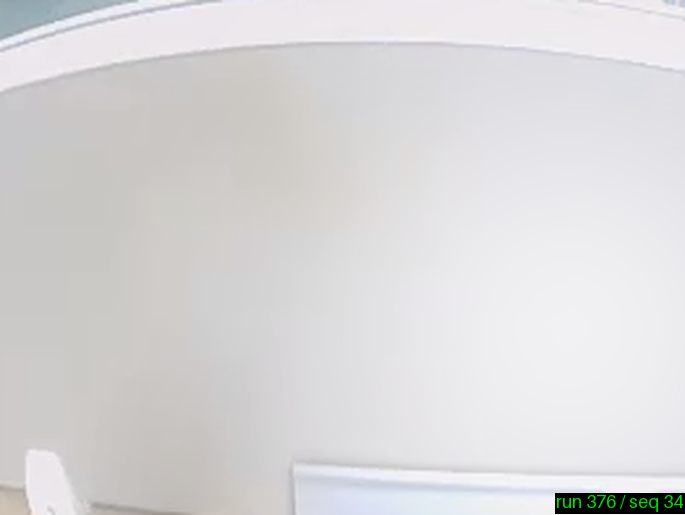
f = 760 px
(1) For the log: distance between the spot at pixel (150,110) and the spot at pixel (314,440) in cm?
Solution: Looks like 21.8 cm.
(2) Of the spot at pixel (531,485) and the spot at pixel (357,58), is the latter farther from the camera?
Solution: nope
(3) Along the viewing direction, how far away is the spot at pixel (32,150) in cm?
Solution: Looks like 38.5 cm.
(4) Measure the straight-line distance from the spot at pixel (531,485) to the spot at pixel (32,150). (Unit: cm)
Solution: Close to 36.3 cm.
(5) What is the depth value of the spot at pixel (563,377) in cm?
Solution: It's 39.2 cm away.
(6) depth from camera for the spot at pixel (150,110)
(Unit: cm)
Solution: Roughly 36.8 cm from the viewpoint.
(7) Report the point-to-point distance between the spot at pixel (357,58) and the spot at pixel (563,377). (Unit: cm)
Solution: It comes to 20.6 cm.
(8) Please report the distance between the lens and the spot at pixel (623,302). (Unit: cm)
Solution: Roughly 37.1 cm from the viewpoint.
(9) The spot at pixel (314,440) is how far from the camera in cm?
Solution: Looks like 42.8 cm.
